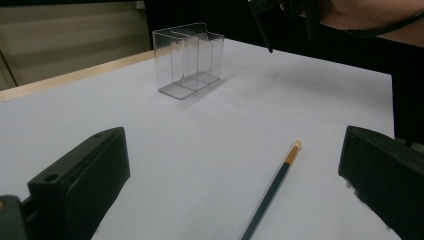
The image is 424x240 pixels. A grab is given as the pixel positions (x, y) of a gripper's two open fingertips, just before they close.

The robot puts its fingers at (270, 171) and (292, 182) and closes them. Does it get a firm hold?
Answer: Yes

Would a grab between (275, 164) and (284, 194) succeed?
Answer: No

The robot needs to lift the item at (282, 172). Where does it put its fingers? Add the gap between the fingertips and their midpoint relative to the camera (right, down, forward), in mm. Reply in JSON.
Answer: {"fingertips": [[266, 171], [293, 184]], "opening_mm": 31, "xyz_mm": [74, 63, 235]}

